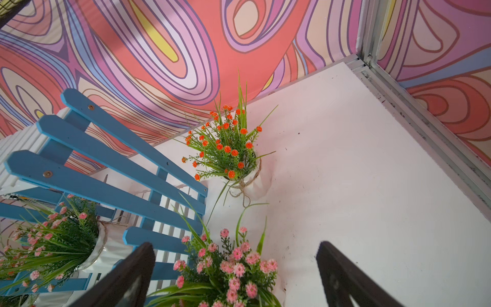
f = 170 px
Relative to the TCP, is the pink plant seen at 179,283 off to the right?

No

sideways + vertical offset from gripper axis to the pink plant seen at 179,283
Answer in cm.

Left: 6.4 cm; down: 11.6 cm

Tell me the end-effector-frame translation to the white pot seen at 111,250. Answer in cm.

Left: 26.5 cm; down: 24.2 cm; forward: 17.2 cm

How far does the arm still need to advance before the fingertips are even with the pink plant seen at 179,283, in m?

~0.047 m

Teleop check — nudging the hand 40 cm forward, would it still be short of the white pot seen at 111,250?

No

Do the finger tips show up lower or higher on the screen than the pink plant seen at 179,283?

Higher

